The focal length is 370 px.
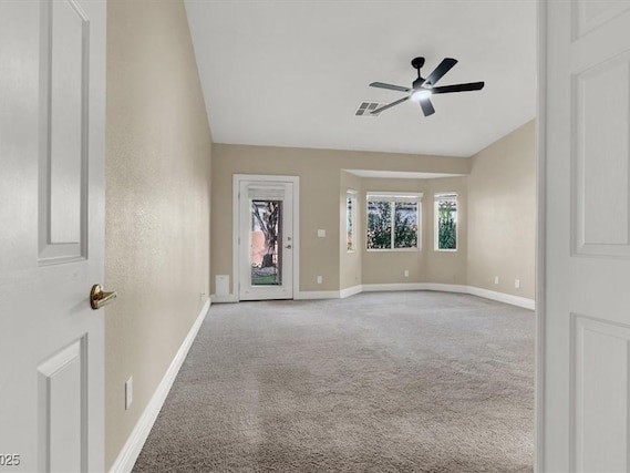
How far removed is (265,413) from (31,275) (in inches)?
73.2

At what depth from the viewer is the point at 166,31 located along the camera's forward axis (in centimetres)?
260

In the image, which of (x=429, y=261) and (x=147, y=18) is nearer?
(x=147, y=18)

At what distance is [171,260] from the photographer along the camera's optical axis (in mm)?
2741

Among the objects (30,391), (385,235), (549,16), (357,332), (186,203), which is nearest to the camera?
(30,391)

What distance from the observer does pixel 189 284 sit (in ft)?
12.3

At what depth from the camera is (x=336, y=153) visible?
666 cm

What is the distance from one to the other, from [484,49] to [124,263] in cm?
433

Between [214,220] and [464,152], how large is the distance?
4.80m

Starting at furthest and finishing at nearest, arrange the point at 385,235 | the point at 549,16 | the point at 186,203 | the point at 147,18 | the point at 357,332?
the point at 385,235 → the point at 357,332 → the point at 186,203 → the point at 147,18 → the point at 549,16

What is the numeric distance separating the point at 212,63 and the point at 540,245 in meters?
4.15

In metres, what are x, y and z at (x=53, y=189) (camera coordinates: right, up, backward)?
(-0.53, 0.09, -0.75)

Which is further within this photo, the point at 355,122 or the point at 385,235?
the point at 385,235

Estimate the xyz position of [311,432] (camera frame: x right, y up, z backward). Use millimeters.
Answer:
(-18, -1055, -2006)

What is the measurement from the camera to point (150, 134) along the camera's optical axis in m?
2.10

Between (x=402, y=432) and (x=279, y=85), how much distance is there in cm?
416

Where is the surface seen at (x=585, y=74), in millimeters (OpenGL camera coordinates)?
(805, 482, -1119)

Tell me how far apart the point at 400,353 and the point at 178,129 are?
278cm

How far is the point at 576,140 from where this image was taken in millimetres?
1147

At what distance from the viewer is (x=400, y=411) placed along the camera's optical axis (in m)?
2.26

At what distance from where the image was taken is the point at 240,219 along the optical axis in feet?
20.4

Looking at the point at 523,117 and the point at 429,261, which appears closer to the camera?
the point at 523,117

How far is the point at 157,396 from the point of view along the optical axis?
7.34 feet
